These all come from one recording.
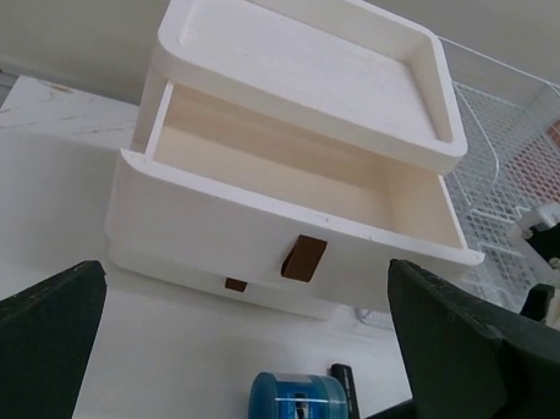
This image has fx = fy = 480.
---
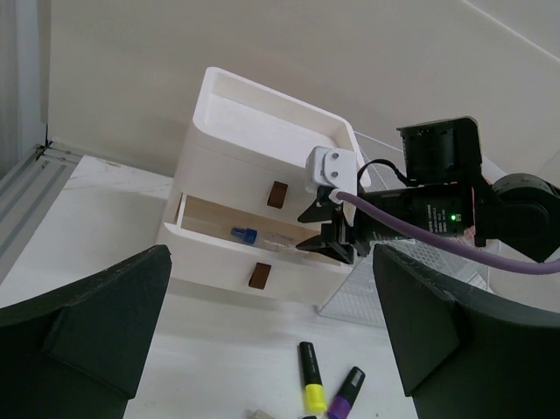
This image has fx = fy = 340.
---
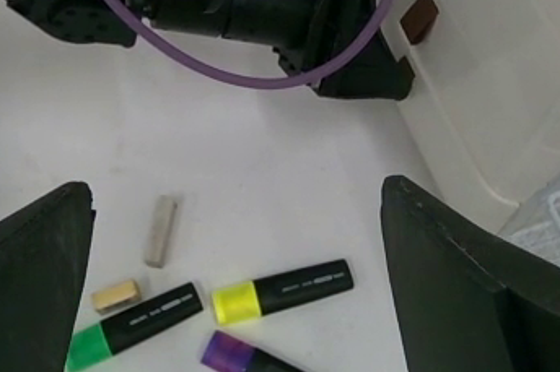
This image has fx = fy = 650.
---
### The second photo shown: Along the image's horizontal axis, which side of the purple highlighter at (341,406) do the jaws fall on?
left

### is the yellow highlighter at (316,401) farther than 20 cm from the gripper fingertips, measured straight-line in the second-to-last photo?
yes

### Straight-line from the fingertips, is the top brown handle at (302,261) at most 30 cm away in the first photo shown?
yes

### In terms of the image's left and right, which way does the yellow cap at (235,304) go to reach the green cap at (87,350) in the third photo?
left

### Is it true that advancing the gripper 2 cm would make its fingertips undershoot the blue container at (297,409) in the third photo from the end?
yes

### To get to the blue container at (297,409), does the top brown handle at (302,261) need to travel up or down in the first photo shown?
down

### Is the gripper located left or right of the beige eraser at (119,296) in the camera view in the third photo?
right

